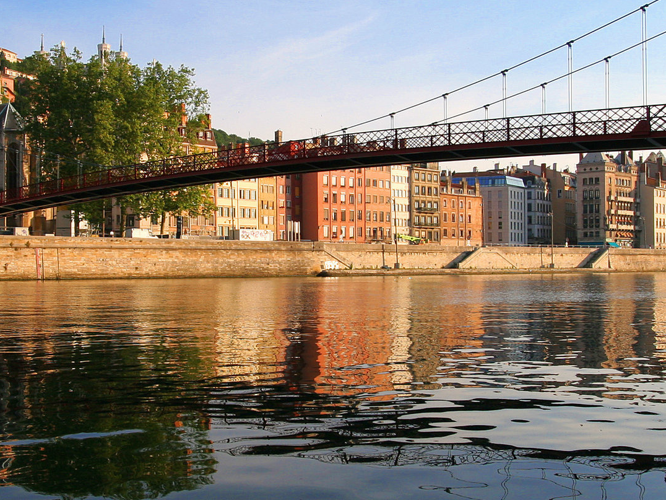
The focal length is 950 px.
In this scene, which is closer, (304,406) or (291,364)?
(304,406)

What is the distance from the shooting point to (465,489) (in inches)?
238

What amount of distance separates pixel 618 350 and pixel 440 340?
10.9 feet

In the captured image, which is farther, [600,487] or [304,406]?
[304,406]

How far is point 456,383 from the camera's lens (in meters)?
11.6

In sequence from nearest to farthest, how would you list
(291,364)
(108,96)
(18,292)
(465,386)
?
1. (465,386)
2. (291,364)
3. (18,292)
4. (108,96)

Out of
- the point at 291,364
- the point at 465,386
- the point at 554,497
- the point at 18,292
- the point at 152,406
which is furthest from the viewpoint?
the point at 18,292

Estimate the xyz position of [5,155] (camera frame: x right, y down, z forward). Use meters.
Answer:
(-23.59, -6.82, 67.19)

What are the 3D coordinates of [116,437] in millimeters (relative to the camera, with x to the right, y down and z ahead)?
(-1767, 1525, 7653)

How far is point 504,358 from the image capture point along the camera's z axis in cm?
1491

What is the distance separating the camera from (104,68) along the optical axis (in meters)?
68.3

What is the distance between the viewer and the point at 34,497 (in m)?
5.67

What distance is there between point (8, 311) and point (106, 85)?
139ft

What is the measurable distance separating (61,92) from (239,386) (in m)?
59.7

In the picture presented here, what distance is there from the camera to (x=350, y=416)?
353 inches

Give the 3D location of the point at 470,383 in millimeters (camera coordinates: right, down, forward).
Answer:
(1652, 1607, 11628)

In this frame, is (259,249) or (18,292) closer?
(18,292)

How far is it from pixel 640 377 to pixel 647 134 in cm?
1982

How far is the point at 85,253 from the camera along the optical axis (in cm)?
6011

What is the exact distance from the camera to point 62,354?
14765 mm

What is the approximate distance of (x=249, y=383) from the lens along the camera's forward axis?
1149 centimetres

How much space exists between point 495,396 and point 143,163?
45.3m

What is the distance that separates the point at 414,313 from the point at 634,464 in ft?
65.2
